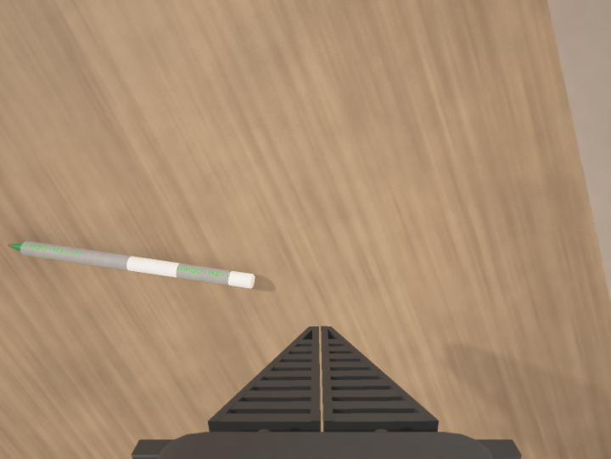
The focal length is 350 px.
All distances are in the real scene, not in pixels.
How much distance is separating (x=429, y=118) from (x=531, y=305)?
128 mm

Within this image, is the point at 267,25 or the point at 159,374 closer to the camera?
the point at 267,25

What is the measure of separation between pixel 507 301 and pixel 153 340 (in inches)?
8.81

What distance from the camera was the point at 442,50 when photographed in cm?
17.1

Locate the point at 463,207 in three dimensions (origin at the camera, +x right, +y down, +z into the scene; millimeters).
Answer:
(88, -12, 193)

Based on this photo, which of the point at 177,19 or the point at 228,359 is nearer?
the point at 177,19

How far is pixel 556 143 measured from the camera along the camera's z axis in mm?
181

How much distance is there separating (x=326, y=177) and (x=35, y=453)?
30.1cm

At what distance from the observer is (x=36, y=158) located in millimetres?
196

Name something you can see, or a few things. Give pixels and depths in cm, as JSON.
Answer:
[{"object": "pen", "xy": [135, 263], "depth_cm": 20.3}]

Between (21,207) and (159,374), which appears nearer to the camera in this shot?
(21,207)

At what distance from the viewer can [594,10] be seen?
30.5cm

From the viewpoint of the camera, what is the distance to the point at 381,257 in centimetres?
20.4

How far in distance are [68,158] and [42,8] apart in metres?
0.074

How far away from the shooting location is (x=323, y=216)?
0.650ft

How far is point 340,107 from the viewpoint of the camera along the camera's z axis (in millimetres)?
180

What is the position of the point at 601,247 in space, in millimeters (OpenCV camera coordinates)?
(359, 22, 423)

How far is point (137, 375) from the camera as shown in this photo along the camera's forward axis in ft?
0.778
